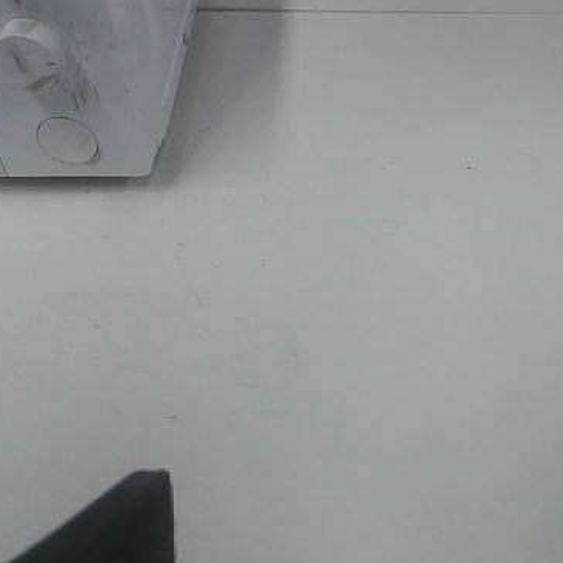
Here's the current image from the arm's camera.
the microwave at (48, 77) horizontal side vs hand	left
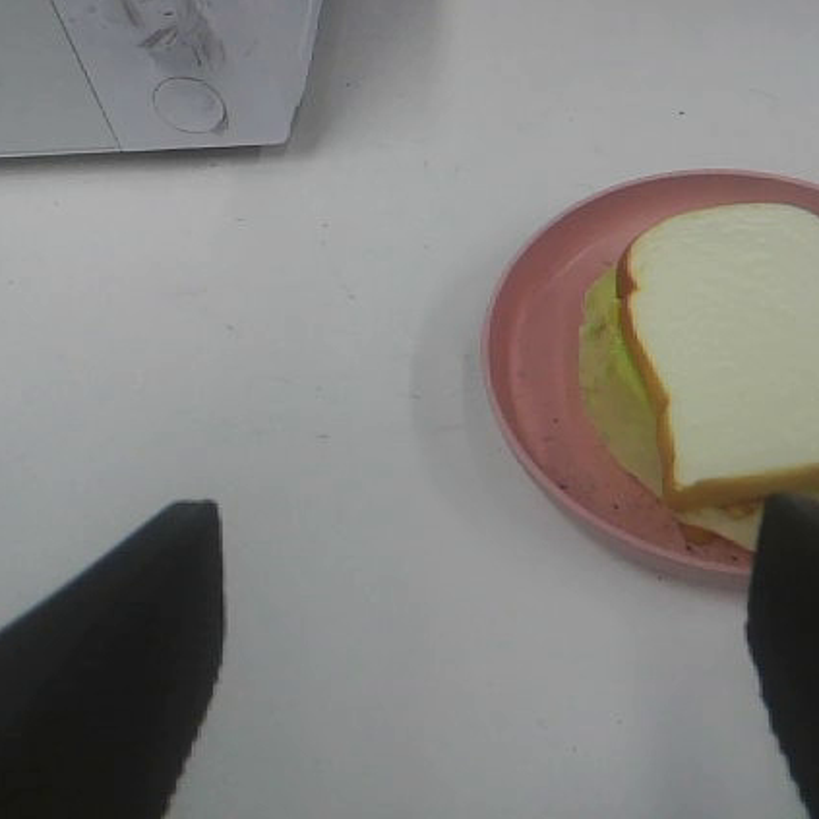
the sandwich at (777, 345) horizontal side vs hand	right
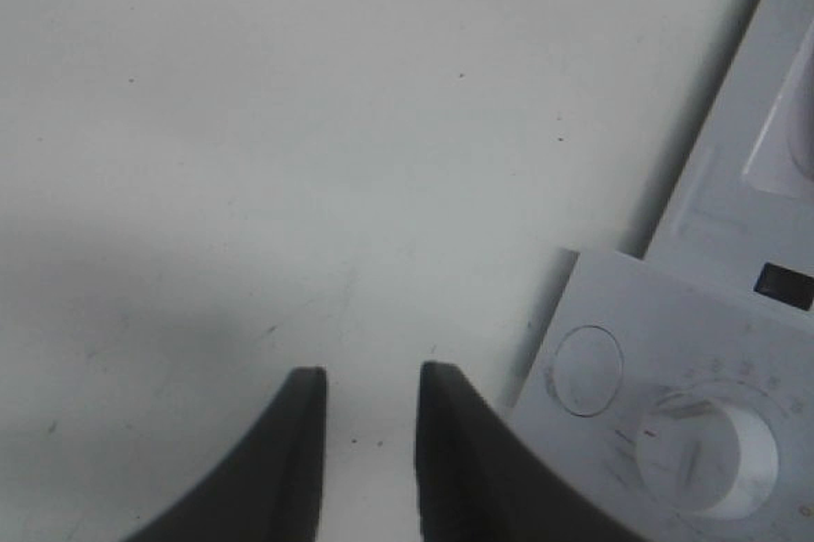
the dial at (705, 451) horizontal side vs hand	right
